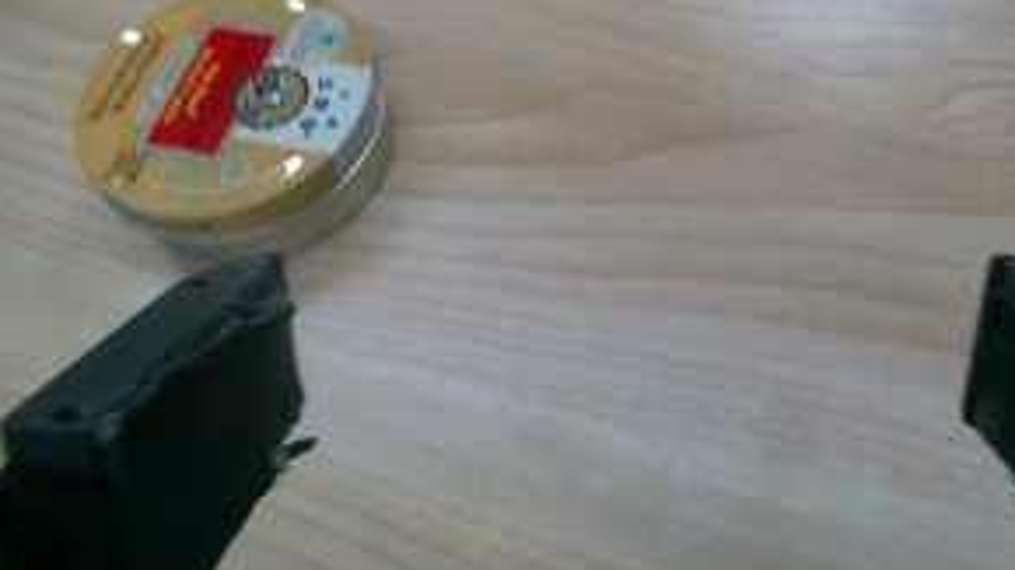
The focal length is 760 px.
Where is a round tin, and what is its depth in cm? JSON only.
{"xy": [232, 120], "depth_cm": 17.0}
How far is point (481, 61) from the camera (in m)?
0.206
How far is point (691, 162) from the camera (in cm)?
18.7
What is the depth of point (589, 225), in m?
0.179
